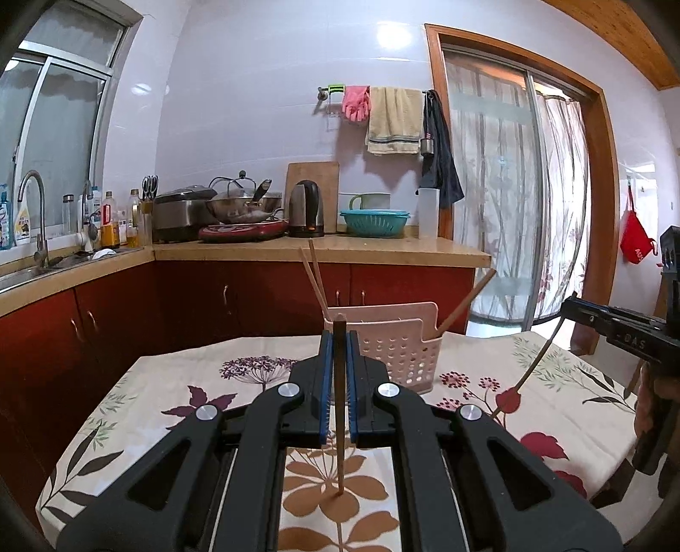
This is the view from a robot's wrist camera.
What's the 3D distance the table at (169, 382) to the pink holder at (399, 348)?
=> 409 mm.
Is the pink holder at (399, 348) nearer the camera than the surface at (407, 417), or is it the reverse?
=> The surface at (407, 417).
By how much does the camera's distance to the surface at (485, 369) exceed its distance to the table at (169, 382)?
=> 66 mm.
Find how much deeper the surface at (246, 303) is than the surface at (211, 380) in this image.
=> 381 mm.
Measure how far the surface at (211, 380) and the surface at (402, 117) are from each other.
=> 1224 mm.
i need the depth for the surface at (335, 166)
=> 1181 mm.
